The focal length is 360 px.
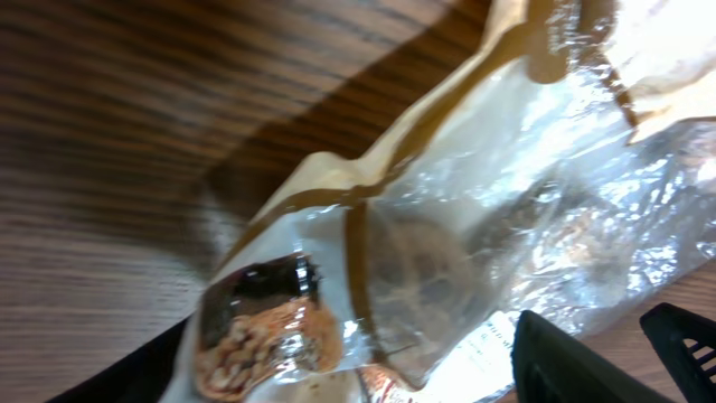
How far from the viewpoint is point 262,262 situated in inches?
3.00

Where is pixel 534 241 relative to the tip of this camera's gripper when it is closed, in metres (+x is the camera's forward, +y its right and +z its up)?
(0.008, 0.051, 0.023)

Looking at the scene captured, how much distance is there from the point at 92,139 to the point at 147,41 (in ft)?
0.080

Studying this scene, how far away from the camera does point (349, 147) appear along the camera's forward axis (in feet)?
0.304

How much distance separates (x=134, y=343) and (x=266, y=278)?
6.4cm

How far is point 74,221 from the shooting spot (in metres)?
0.085

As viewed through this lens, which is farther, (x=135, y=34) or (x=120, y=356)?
(x=120, y=356)

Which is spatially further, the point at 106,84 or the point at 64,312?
the point at 64,312

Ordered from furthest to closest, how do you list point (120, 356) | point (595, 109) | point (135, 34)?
point (120, 356) → point (595, 109) → point (135, 34)

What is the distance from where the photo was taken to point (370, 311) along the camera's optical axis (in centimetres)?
8.4

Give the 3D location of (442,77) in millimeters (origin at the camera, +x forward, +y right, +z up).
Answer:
(89, 21, 30)

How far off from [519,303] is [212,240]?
0.300 ft

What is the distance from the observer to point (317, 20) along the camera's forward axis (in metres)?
0.075

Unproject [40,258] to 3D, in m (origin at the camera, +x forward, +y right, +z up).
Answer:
(0.088, -0.077, -0.014)

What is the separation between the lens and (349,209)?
8.0 cm

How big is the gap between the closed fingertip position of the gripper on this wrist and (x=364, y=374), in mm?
18

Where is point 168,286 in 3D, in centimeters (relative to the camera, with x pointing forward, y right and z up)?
(10.2, -5.4, -2.4)

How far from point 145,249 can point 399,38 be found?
82 mm

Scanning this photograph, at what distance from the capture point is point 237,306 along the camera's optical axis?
77mm

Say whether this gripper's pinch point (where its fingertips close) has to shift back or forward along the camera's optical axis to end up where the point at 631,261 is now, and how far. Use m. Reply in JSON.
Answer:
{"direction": "forward", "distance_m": 0.021}

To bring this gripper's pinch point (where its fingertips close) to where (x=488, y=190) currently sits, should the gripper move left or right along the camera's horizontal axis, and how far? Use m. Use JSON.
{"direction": "right", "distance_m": 0.035}

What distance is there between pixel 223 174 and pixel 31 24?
4.3 cm

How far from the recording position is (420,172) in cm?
8.7

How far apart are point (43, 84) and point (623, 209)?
146 millimetres

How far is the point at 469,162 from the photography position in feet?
0.294

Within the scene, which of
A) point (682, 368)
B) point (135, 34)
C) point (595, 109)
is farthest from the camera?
point (682, 368)

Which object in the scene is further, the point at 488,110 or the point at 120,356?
the point at 120,356
